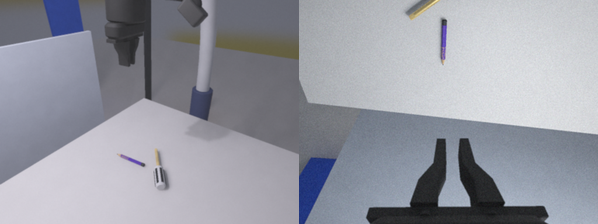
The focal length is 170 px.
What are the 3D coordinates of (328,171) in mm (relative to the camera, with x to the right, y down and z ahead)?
(-1240, 614, 1730)

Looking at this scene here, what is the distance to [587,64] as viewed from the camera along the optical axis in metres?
0.405

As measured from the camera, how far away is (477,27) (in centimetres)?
33.3

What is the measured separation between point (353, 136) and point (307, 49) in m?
0.482

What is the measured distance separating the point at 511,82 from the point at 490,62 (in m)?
0.080

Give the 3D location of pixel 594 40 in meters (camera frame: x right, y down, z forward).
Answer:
(0.305, -0.150, 0.369)

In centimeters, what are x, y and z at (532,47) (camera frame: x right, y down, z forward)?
(17.5, -13.6, 36.7)

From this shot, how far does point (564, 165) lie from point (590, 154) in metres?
0.234

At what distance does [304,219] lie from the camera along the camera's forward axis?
1.394 metres

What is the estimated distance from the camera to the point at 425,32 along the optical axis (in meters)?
0.331

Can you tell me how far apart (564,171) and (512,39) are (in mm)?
783

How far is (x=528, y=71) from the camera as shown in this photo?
1.326 ft

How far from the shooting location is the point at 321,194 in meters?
0.543

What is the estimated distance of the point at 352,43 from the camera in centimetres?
33.4

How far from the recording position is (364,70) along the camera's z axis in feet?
1.221

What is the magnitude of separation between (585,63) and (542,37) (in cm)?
13.6

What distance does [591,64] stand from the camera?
405mm

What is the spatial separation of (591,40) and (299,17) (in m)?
0.568
